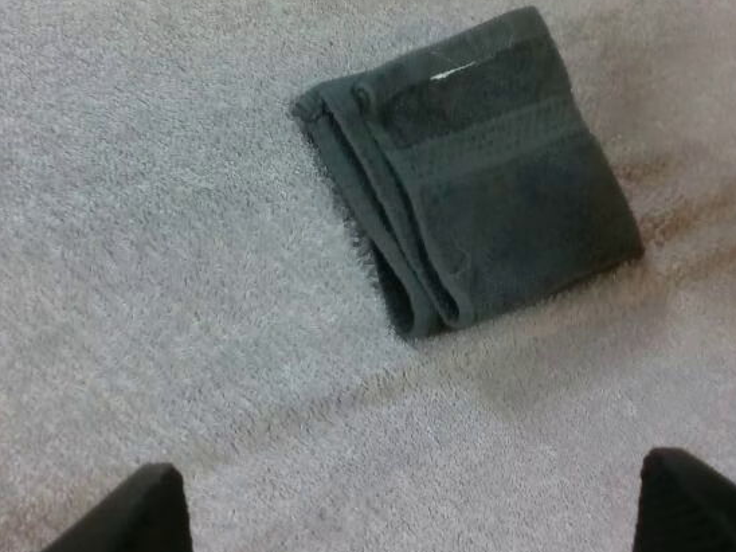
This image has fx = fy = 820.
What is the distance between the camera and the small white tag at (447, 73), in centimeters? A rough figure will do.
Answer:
The range from the camera to the small white tag at (447, 73) is 41 cm.
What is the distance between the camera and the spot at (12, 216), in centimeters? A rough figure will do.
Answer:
The range from the camera to the spot at (12, 216) is 32 cm.
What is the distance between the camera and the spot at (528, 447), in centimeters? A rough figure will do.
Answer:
The range from the camera to the spot at (528, 447) is 39 cm.
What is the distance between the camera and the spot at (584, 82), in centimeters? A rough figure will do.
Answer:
The range from the camera to the spot at (584, 82) is 49 cm.
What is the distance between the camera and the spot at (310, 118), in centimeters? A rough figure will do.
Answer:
The range from the camera to the spot at (310, 118) is 38 cm.
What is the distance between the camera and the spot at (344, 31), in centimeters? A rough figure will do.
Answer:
The range from the camera to the spot at (344, 31) is 42 cm.
